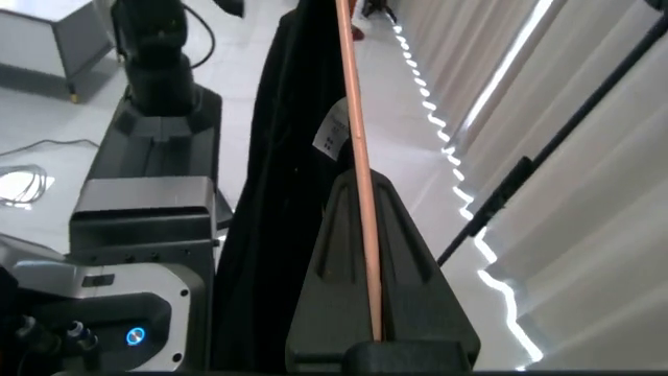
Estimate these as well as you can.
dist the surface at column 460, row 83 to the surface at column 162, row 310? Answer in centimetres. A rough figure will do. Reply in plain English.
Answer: Between the surface at column 460, row 83 and the surface at column 162, row 310, the distance is 225 cm.
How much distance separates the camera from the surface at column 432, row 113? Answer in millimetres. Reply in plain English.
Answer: Seen from the camera, the surface at column 432, row 113 lies at a depth of 2421 mm.
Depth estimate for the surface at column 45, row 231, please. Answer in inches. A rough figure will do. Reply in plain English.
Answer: The z-distance from the camera to the surface at column 45, row 231 is 45 in.
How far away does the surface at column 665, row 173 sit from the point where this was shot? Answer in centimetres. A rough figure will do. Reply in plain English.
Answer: The range from the camera to the surface at column 665, row 173 is 96 cm.
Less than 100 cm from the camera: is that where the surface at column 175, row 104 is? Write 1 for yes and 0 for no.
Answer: 1
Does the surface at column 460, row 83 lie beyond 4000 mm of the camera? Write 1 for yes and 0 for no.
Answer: 0
